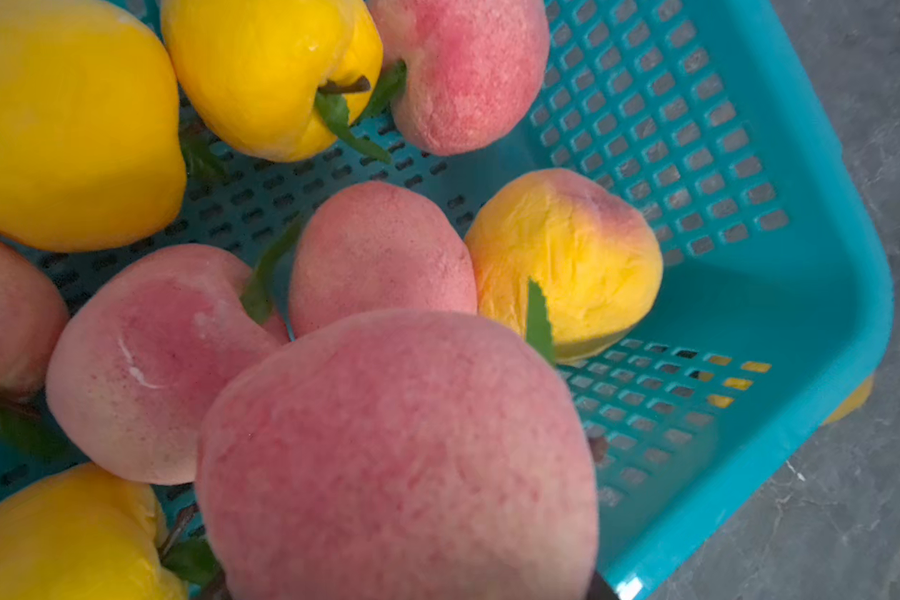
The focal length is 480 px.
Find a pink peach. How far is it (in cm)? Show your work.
Pixel: (456, 2)
Endpoints: (384, 57), (547, 20)
Size in the image = sqrt((547 - 384)**2 + (57 - 20)**2) = 167 px
Actual size ~ 6.4 cm
Distance from the camera = focal length * actual size / size in the image = 480 * 6.4 / 167 = 18.4 cm
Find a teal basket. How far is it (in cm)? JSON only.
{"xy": [675, 109], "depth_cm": 19.6}
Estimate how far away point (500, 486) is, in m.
0.074
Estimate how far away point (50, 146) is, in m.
0.134
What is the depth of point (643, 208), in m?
0.217
